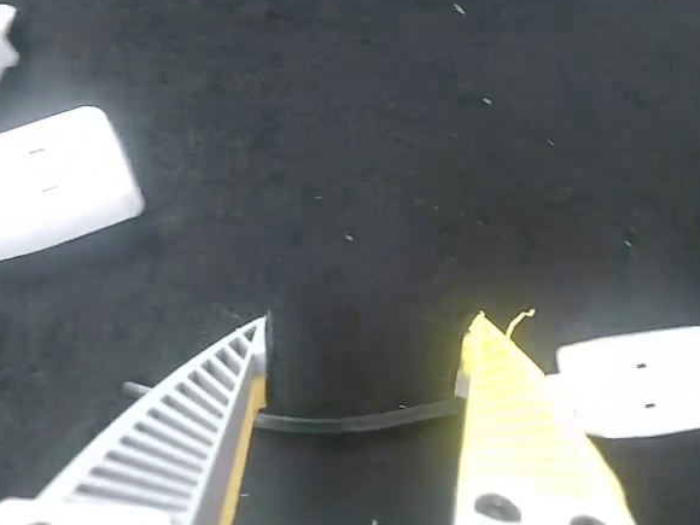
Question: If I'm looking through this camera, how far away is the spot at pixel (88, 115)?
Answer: 15.7 cm

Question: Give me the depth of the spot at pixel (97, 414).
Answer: 15.5 cm

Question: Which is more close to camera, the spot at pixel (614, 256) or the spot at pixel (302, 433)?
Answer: The spot at pixel (302, 433)

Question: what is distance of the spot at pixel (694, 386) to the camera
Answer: 17.4 cm

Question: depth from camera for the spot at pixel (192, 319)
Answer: 16.8 cm

